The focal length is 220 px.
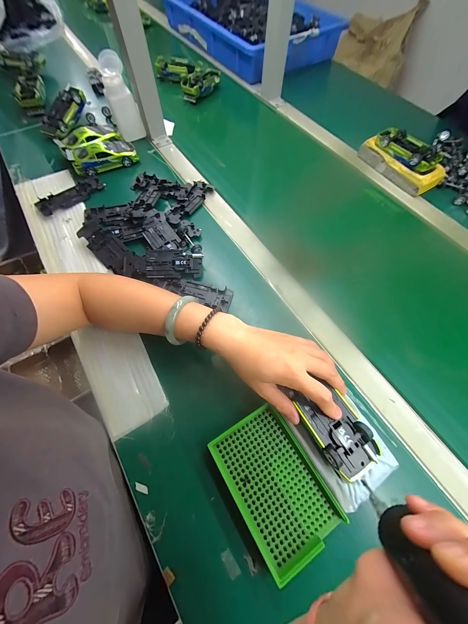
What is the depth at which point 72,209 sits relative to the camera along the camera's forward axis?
16.80 inches

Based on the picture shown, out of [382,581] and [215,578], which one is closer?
[382,581]

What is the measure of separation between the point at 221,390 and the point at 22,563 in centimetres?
22.5

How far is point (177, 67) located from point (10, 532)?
3.070ft

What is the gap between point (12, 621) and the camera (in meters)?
0.125

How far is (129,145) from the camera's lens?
480mm

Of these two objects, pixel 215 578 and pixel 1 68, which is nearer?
pixel 215 578

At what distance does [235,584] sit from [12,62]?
1220 millimetres

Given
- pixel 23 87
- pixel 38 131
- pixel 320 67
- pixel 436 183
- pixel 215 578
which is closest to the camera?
pixel 215 578

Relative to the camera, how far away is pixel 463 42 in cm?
104.4

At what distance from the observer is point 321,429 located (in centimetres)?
23.7

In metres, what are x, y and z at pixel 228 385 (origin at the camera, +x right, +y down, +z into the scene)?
(-0.008, 0.109, 0.329)

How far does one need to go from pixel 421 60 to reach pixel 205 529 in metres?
1.983

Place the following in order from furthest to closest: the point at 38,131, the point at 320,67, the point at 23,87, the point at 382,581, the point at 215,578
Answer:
the point at 320,67 → the point at 23,87 → the point at 38,131 → the point at 215,578 → the point at 382,581

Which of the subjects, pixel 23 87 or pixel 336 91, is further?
pixel 336 91

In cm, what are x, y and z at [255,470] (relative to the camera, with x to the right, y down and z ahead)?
(2.4, 18.1, 25.4)

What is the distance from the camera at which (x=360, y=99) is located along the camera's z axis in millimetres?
683

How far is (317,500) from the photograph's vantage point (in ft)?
0.799

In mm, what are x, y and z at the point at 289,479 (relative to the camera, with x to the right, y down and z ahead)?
(63, 189, 251)

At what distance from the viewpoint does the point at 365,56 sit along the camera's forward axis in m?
1.058

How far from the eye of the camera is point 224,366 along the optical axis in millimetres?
332

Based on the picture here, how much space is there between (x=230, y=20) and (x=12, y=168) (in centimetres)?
71.3

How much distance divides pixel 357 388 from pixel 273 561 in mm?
213
